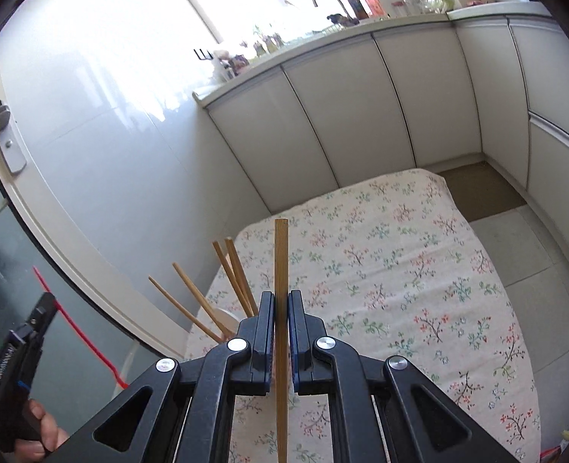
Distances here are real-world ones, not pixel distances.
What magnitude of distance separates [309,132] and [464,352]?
971 millimetres

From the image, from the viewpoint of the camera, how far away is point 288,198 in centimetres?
121.5

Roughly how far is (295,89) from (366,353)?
95.1cm

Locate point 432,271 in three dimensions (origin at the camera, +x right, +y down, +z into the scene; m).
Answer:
(0.254, 0.066, 0.337)

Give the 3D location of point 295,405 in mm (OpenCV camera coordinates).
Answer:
(17, 257, 276)

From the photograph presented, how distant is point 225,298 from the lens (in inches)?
20.79

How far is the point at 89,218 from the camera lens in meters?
0.41

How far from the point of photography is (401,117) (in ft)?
2.73

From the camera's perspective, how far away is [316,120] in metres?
0.92

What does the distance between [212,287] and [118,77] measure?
0.78 meters

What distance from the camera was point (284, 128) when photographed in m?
0.97

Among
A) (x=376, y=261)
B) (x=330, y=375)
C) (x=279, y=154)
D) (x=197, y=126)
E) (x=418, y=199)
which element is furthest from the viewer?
(x=279, y=154)

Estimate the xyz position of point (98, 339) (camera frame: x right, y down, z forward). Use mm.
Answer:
(-334, 192, 286)

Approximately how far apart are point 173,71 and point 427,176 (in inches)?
42.53

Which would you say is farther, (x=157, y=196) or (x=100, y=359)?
(x=157, y=196)

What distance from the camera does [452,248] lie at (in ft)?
1.13

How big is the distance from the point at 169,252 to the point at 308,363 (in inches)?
26.28

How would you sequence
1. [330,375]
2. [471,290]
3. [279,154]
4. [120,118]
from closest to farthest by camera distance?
[330,375], [471,290], [120,118], [279,154]

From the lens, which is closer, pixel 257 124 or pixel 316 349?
pixel 316 349

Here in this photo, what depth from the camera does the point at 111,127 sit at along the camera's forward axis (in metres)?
0.50

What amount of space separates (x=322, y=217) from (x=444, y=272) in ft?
1.12

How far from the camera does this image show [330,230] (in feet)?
1.80

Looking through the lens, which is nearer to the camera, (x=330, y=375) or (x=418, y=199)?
(x=330, y=375)
